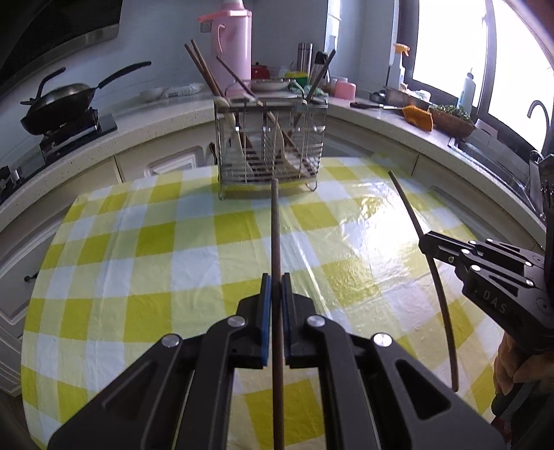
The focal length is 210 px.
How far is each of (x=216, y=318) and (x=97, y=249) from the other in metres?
0.22

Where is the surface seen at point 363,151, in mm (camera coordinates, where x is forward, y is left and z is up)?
(583, -266, 233)

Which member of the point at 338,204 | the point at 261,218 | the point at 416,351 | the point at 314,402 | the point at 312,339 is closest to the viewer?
the point at 312,339

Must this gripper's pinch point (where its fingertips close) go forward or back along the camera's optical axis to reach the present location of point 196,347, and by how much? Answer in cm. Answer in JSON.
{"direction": "back", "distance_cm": 6.1}

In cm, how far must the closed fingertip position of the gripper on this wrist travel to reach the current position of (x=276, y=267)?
1.2

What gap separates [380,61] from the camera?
0.76 metres

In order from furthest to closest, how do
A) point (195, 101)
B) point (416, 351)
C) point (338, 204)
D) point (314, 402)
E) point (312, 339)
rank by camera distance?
point (195, 101) > point (338, 204) > point (416, 351) > point (314, 402) > point (312, 339)

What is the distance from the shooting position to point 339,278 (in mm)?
231

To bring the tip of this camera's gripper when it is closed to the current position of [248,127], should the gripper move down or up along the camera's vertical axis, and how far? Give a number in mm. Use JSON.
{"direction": "up", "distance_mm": 162}

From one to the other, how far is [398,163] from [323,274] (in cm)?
46.1

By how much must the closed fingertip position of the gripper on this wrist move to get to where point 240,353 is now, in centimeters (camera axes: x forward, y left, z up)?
(-6.4, 1.3, -1.0)

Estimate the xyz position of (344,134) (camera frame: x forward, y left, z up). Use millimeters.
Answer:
(600, -214, 291)

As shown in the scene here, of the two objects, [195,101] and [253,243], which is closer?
[253,243]

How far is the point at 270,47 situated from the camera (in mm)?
813

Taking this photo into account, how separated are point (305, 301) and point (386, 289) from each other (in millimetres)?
174

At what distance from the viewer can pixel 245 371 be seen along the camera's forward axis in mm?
152

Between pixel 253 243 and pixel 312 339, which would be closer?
pixel 312 339

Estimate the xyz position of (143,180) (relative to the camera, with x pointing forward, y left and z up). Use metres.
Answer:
(0.368, 0.271, 0.097)

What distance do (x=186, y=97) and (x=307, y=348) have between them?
2.773ft

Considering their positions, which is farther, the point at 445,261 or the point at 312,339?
the point at 445,261

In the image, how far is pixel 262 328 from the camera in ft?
0.25

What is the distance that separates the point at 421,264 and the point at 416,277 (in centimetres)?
3.1

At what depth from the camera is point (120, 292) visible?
0.19m

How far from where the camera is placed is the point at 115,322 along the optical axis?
165 mm

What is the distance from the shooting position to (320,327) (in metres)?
0.07

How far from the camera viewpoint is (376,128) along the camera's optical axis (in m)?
0.49

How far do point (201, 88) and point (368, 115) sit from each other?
67.4cm
